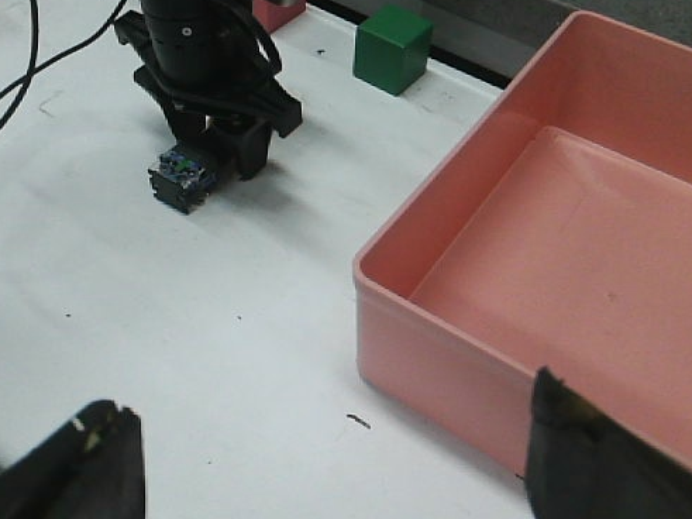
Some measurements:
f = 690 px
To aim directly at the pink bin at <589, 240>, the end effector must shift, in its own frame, down.
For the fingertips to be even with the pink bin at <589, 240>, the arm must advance 37.8 centimeters.
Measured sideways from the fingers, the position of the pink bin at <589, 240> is 19.1 centimeters right.
